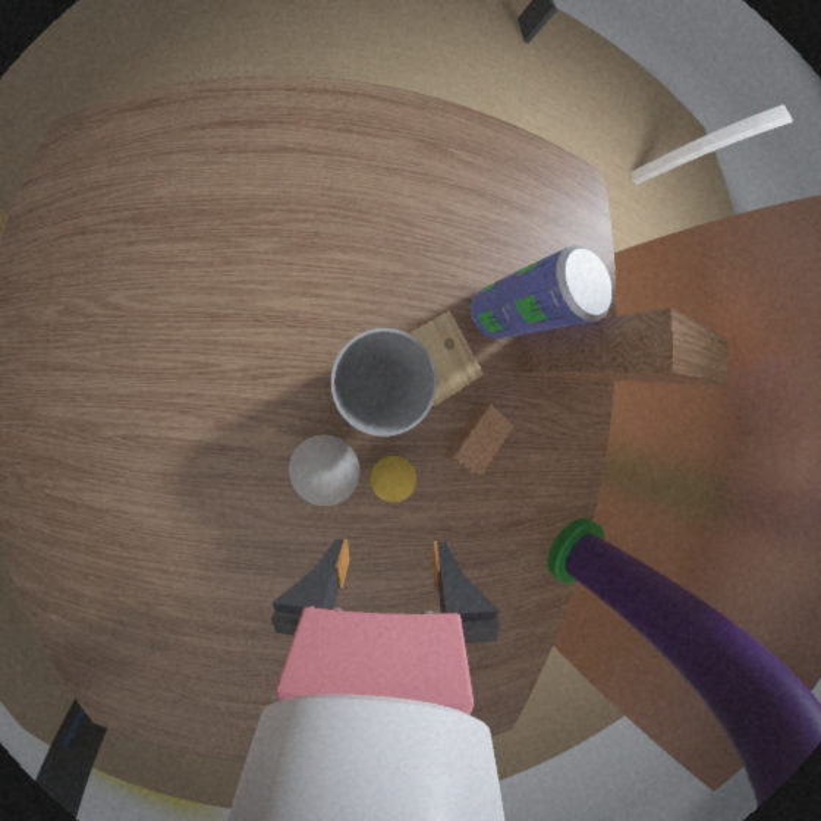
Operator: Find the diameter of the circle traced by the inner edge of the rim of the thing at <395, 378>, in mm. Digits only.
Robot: 64
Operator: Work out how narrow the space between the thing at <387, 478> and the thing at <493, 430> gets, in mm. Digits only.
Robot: 37
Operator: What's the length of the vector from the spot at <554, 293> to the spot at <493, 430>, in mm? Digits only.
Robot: 145
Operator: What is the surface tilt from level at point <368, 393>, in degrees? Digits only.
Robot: 0
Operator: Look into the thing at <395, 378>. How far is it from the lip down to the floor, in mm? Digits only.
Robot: 78
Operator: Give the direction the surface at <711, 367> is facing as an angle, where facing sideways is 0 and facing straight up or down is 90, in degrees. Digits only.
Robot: 90
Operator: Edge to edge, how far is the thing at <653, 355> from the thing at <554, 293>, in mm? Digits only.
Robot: 10
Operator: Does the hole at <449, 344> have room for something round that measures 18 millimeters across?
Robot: No
